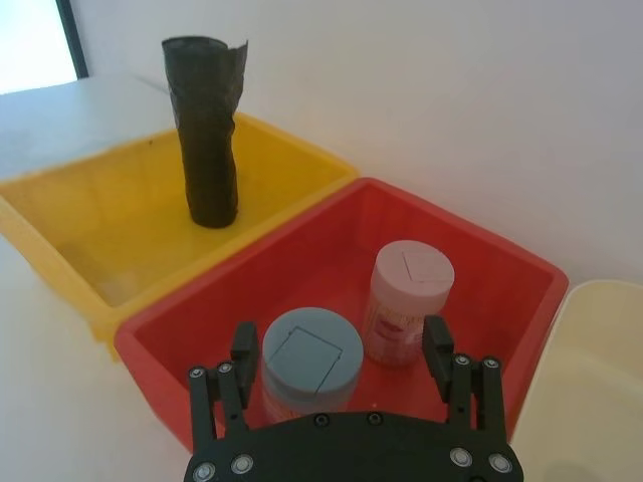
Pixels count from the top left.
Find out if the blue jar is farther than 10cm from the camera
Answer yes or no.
yes
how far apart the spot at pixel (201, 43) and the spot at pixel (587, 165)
~30.8cm
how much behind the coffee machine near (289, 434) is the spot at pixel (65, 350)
I can't spot any coffee machine.
